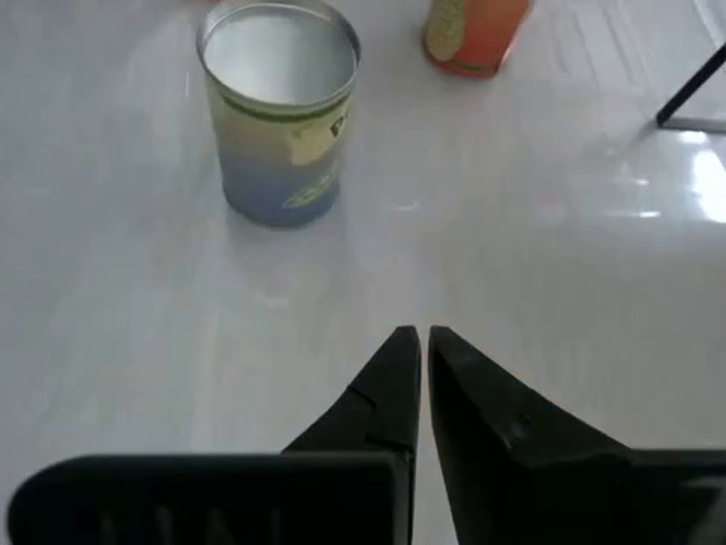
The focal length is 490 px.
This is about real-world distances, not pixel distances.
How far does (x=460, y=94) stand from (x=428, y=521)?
0.272m

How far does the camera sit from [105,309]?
9.73 inches

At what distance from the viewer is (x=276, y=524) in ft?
0.117

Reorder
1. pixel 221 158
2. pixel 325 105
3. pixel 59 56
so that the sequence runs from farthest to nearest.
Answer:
pixel 59 56, pixel 221 158, pixel 325 105

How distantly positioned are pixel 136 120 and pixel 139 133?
0.42 inches

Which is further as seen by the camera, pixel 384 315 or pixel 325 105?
pixel 384 315

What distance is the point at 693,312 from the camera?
0.962 ft

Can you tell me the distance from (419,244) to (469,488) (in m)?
0.221

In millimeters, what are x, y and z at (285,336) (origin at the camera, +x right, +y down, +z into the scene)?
(-39, 33, 253)

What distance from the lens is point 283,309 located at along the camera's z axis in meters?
0.260

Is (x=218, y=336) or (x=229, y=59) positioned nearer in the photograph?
(x=229, y=59)

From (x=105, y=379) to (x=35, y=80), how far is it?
7.56 inches

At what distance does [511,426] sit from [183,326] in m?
0.215

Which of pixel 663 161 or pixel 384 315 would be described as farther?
pixel 663 161

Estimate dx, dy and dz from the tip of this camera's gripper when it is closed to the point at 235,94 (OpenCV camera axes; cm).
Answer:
(-6.6, -8.9, 8.8)

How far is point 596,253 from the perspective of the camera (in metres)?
0.302

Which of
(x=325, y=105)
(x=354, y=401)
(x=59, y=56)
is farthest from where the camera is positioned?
(x=59, y=56)

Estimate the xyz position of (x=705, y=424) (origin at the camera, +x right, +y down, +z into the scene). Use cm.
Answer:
(19.2, 8.5, 26.3)

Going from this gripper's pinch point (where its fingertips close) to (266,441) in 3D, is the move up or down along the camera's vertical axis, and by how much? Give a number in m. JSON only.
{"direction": "down", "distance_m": 0.060}

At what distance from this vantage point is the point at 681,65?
397 mm

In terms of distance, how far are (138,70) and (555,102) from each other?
11.29 inches

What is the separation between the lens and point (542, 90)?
1.179 feet

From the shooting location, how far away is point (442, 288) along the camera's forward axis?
277 mm

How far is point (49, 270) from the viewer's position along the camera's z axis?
25.2 centimetres

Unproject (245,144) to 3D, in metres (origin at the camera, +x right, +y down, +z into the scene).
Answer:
(-0.051, -0.056, 0.218)

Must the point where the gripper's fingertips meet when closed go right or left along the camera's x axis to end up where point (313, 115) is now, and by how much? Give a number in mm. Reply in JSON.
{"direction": "left", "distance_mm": 36}

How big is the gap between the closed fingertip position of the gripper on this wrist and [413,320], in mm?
159
